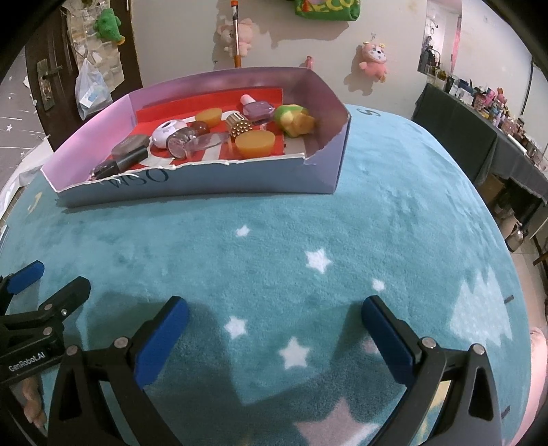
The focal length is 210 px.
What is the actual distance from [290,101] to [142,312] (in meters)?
0.33

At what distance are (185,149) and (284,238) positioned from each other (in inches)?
5.48

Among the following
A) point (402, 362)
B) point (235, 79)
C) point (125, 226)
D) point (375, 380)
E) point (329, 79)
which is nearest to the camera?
point (402, 362)

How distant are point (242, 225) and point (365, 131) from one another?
22.1 centimetres

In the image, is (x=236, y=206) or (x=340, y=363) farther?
(x=236, y=206)

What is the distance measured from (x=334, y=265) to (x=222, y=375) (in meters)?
0.09

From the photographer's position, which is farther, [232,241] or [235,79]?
[235,79]

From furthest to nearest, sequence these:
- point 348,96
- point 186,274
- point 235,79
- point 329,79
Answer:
point 348,96 → point 329,79 → point 235,79 → point 186,274

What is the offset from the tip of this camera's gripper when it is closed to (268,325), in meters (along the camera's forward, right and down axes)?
(-0.024, -0.004, 0.010)

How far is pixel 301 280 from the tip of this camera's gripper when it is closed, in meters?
0.02

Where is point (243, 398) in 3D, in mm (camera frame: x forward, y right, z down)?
(82, -15, 79)

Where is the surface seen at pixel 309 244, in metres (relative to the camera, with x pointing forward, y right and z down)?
(0.135, 0.023, 0.004)

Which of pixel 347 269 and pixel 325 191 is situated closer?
pixel 347 269

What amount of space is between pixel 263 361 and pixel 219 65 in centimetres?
135.8

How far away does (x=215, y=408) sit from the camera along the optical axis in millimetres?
77

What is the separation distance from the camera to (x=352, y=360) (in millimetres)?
92

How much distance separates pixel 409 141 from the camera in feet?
0.78

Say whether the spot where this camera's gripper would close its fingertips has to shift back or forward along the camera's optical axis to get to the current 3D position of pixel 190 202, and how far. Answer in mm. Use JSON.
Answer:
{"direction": "forward", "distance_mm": 29}

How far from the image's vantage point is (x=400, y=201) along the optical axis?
0.523ft

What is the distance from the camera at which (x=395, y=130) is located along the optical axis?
0.25 metres

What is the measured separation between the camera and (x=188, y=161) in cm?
19.2

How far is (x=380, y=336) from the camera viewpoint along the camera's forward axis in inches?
3.24

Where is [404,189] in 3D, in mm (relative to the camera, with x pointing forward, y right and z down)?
(169, 124, -46)

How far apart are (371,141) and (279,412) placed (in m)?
0.28

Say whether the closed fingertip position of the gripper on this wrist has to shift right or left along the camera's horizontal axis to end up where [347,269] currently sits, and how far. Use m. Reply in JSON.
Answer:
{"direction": "right", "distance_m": 0.044}

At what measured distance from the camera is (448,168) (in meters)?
0.20

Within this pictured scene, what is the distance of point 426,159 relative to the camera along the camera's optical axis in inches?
8.26
